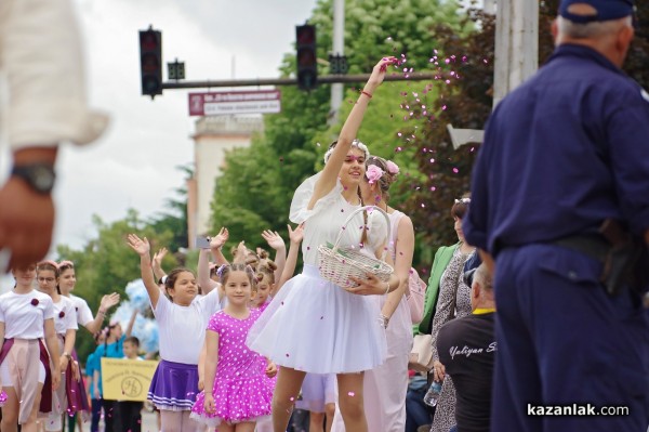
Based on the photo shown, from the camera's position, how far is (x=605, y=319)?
4859 mm

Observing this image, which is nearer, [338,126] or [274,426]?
[274,426]

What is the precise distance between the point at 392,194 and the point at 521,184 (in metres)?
22.4

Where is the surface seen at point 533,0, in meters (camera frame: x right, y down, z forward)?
(2.01, -2.07, 14.59)

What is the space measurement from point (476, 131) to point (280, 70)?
36.6 metres

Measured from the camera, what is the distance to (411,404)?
43.9 feet

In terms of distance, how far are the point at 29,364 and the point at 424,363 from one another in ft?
16.9

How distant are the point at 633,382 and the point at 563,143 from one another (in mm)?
803

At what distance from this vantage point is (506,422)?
514 centimetres

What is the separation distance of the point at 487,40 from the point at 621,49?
19.5 metres

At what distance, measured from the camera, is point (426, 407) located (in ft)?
43.2

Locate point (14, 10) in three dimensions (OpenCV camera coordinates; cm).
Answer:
(-74, -49, 362)

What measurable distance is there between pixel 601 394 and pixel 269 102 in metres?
27.4

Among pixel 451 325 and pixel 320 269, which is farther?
pixel 320 269

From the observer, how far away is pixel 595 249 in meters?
4.89

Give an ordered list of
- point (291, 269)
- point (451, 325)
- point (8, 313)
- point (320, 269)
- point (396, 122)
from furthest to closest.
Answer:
point (396, 122) > point (8, 313) > point (291, 269) > point (320, 269) > point (451, 325)

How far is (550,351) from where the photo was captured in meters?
4.89

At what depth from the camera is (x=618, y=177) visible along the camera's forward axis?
15.9 feet

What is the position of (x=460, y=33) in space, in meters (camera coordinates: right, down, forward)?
(2.54, -3.42, 28.33)

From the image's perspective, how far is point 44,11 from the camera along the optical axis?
360 cm

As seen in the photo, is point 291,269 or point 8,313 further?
point 8,313

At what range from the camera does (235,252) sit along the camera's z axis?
14.1 m

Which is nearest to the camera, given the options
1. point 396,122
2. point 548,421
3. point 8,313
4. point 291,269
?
point 548,421
